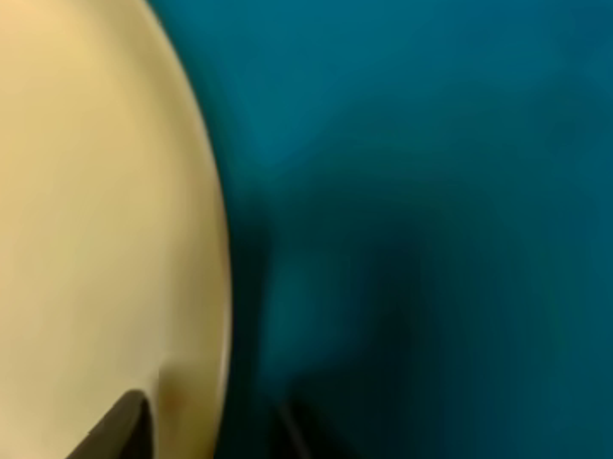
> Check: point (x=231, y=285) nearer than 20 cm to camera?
yep
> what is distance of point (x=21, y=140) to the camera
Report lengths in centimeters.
10.5 cm
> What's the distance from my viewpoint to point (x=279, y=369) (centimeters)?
10.1 cm
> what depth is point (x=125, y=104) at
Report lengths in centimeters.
10.2 cm
